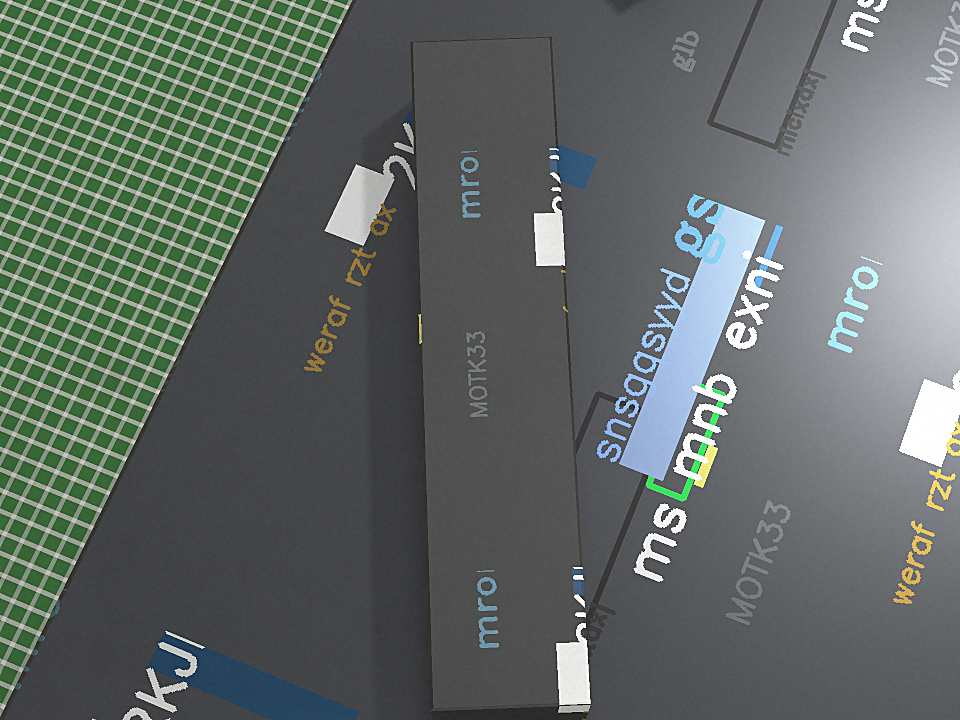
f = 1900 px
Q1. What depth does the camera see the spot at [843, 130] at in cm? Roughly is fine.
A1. The camera sees the spot at [843, 130] at a depth of 65 centimeters.

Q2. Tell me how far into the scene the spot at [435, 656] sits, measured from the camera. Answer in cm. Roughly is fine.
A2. Relative to the camera, the spot at [435, 656] sits at a depth of 55 centimeters.

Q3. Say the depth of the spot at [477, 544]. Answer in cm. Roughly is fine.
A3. The distance from the camera to the spot at [477, 544] is 56 centimeters.

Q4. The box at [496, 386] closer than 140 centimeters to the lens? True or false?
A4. true

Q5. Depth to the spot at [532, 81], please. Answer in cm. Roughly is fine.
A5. In this image, the depth of the spot at [532, 81] is roughly 61 centimeters.

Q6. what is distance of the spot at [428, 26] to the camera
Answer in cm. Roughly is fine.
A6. The spot at [428, 26] appears at a camera distance of 66 centimeters.

